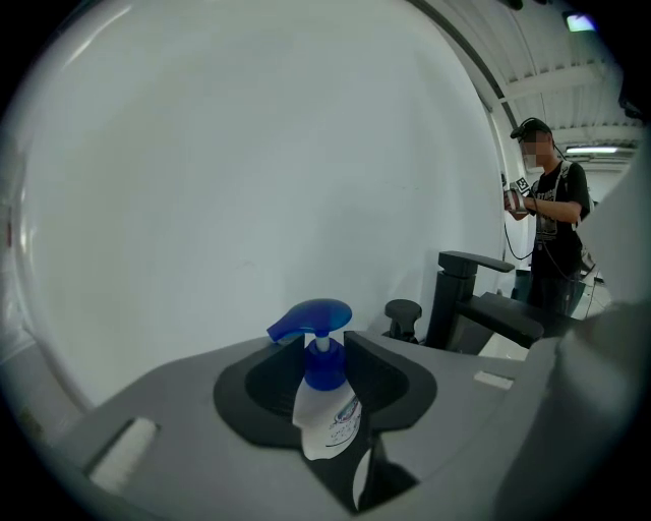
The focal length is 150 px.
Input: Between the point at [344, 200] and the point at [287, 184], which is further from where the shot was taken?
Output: the point at [344, 200]
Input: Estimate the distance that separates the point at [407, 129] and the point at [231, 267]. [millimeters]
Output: approximately 295 mm
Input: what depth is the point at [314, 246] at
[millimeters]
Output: approximately 153 mm
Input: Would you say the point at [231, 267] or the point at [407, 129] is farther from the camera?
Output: the point at [407, 129]
